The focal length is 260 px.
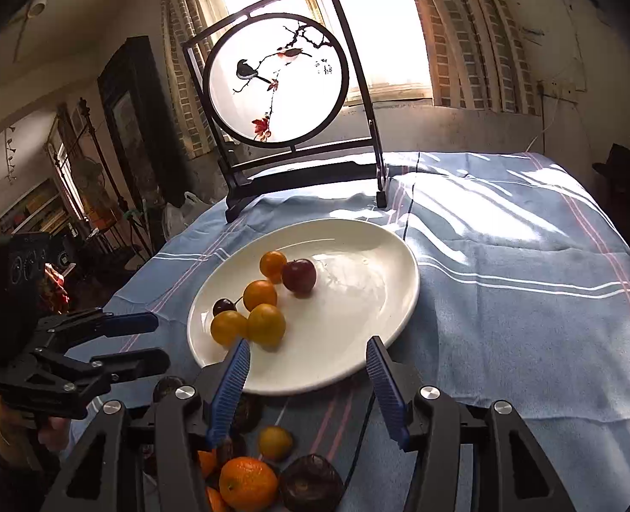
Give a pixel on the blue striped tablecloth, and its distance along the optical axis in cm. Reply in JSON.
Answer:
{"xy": [520, 305], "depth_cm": 20.1}

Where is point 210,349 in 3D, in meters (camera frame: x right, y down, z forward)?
(-0.106, 0.094, 0.240)

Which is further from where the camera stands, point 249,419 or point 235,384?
point 249,419

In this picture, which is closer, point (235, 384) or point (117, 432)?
point (117, 432)

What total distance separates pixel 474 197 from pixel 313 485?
46.6 cm

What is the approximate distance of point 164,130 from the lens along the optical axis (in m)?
1.341

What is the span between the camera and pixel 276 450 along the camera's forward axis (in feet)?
0.476

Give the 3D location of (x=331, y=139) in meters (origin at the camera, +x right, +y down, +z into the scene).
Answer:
(0.079, -0.555, 1.162)

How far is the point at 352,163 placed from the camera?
0.499 metres

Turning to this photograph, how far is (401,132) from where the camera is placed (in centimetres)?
101.5

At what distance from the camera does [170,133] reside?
1.378m

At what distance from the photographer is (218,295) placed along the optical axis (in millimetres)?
317

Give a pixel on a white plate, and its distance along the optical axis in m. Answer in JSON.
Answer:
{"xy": [363, 309], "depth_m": 0.251}

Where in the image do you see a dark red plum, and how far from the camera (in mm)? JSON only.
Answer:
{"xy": [299, 275], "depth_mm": 285}

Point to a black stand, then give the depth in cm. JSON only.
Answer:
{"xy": [278, 79], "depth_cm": 42.8}

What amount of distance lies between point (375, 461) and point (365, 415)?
3.9 centimetres

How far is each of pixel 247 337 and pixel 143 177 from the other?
1809 millimetres

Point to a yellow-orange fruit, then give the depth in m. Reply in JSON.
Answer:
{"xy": [227, 327], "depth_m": 0.238}

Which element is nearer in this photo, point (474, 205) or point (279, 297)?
point (279, 297)

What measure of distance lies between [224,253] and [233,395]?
1.177ft

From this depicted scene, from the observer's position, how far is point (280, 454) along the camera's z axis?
0.475 feet

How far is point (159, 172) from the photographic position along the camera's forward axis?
139.1cm
